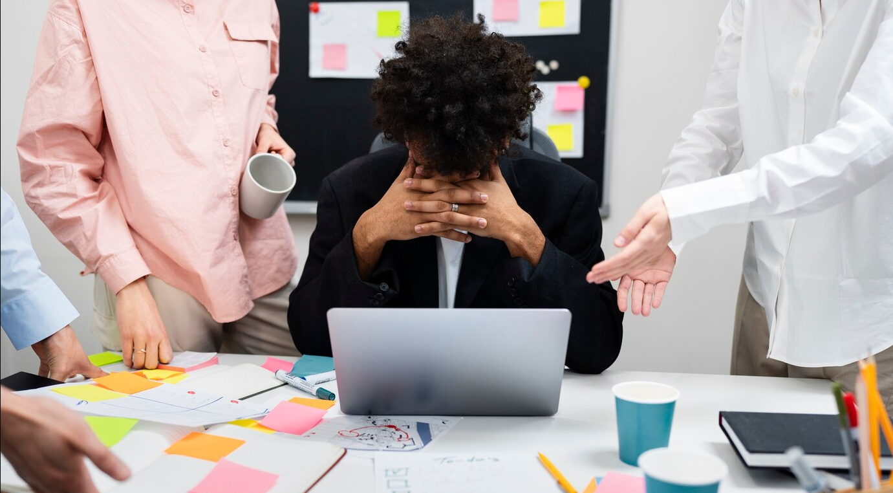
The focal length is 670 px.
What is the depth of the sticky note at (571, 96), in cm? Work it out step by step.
Endpoints: (554, 98), (584, 98)
Actual span ≈ 10.8 cm
Span in the image = 584 - 554 = 30 px
Distance = focal length · actual span / span in the image = 670 · 10.8 / 30 = 241.2 cm
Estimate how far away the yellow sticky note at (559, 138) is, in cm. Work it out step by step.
Endpoints: (560, 124), (560, 151)
Actual span ≈ 9.8 cm
Span in the image = 151 - 124 = 27 px
Distance = focal length · actual span / span in the image = 670 · 9.8 / 27 = 243.2 cm
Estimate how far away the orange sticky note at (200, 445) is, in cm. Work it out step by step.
Endpoints: (165, 452), (244, 441)
Actual span ≈ 11.0 cm
Span in the image = √((244 - 165)² + (452 - 441)²) = 80 px
Distance = focal length · actual span / span in the image = 670 · 11.0 / 80 = 92.1 cm
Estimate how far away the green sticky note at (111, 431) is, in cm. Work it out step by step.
Endpoints: (84, 418), (137, 422)
Actual span ≈ 7.5 cm
Span in the image = √((137 - 84)² + (422 - 418)²) = 53 px
Distance = focal length · actual span / span in the image = 670 · 7.5 / 53 = 94.8 cm
